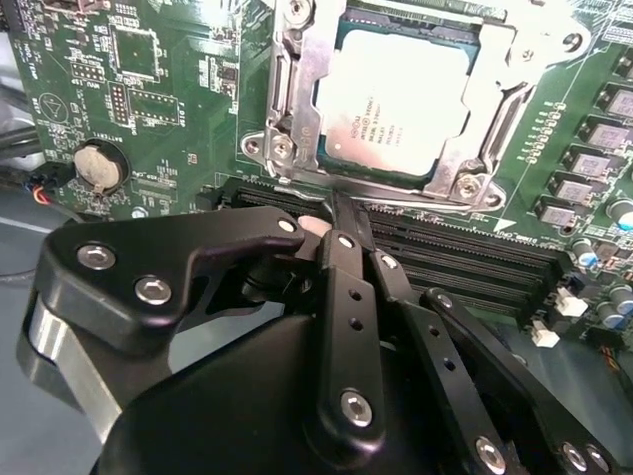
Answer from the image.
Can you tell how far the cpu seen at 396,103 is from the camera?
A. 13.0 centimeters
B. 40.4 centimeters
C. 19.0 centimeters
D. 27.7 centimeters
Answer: A
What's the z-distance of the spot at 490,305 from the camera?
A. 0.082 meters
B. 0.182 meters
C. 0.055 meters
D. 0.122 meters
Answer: B
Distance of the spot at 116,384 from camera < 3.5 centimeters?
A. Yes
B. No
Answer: B
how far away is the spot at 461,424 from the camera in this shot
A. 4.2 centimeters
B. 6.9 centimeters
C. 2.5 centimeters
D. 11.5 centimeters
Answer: B
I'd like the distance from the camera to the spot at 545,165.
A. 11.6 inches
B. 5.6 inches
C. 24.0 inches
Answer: B
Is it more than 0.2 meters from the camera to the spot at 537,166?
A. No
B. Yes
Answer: A
